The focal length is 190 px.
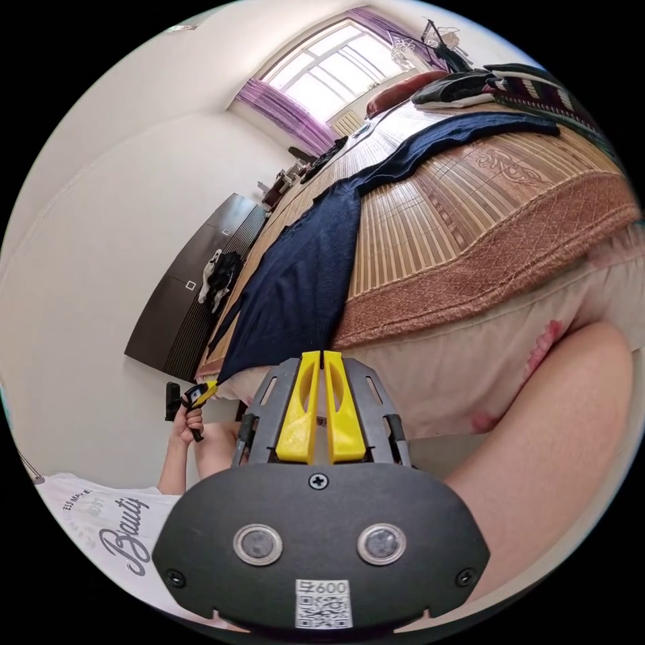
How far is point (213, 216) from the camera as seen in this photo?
74.27 inches

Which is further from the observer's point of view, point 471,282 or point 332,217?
point 332,217

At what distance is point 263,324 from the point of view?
488 mm

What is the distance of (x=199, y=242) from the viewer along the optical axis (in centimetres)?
170.4

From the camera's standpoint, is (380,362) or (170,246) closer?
(380,362)

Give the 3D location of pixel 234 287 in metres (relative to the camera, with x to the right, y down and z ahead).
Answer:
(-0.642, -0.310, 1.275)

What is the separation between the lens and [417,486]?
38mm

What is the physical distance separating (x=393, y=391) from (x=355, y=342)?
0.075 metres

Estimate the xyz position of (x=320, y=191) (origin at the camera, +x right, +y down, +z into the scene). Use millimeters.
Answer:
(-10, -655, 752)

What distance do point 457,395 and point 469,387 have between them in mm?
16

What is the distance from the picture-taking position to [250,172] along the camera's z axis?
246.4 cm

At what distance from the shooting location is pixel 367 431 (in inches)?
2.52

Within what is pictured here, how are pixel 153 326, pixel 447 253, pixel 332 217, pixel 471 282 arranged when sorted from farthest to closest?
1. pixel 153 326
2. pixel 332 217
3. pixel 447 253
4. pixel 471 282

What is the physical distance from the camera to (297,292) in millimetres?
417

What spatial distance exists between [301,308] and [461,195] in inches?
13.01

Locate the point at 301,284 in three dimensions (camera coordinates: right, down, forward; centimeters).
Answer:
(-4.9, -10.4, 41.9)

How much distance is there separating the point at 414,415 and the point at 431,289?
0.487ft

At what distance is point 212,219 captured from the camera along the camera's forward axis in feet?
6.117

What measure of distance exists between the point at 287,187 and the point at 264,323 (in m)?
2.738

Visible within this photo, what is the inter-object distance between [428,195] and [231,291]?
1397 millimetres

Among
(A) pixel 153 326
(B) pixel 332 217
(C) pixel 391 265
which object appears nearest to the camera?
(C) pixel 391 265

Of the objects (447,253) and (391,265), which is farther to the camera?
(391,265)

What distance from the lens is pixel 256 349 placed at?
0.459m
